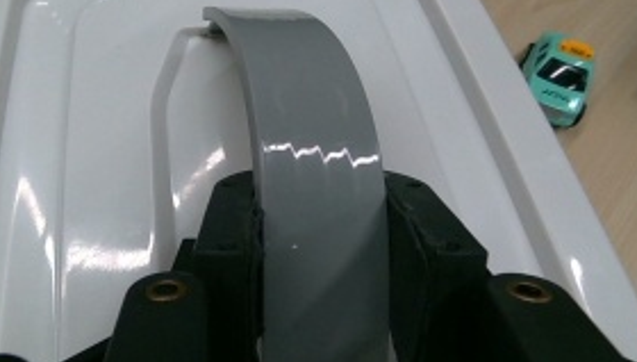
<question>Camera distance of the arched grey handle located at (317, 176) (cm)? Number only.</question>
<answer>9.7</answer>
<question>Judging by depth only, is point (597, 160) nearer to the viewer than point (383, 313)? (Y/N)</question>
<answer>N.</answer>
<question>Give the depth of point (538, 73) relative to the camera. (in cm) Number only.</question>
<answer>31.8</answer>
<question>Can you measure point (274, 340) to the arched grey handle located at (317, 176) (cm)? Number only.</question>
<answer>3.2</answer>
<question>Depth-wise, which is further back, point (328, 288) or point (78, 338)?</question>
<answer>point (78, 338)</answer>
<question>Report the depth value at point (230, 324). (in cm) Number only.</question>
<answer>7.8</answer>
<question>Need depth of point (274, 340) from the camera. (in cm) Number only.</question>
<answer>8.9</answer>
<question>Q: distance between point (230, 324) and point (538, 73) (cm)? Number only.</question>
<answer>29.6</answer>
